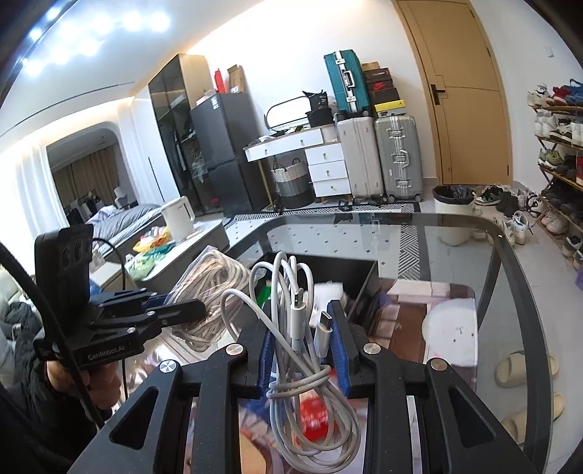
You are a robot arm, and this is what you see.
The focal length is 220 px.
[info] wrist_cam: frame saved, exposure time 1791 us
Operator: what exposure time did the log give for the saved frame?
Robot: the exposure time was 1791 us.
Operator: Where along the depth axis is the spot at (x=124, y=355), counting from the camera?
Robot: about 0.3 feet
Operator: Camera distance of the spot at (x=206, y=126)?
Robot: about 6.7 feet
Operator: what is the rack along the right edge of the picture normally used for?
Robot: it's used for storing shoes.
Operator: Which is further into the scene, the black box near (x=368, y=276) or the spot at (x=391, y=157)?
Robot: the spot at (x=391, y=157)
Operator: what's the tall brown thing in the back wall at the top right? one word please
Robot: door
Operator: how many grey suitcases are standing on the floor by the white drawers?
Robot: two of them
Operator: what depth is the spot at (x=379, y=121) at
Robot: about 4.9 feet
